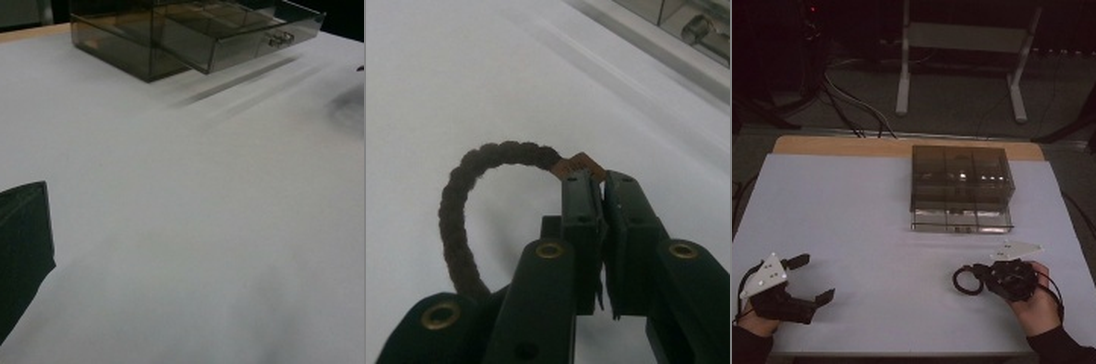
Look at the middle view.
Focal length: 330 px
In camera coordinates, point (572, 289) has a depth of 6.2 cm.
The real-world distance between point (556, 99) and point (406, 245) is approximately 11.2 cm.
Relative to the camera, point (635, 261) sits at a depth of 7.7 cm.
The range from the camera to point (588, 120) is 18.5 cm.
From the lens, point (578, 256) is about 7.9 cm away.
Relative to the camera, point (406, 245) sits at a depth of 16.0 cm.
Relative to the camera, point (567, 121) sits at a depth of 18.6 cm.
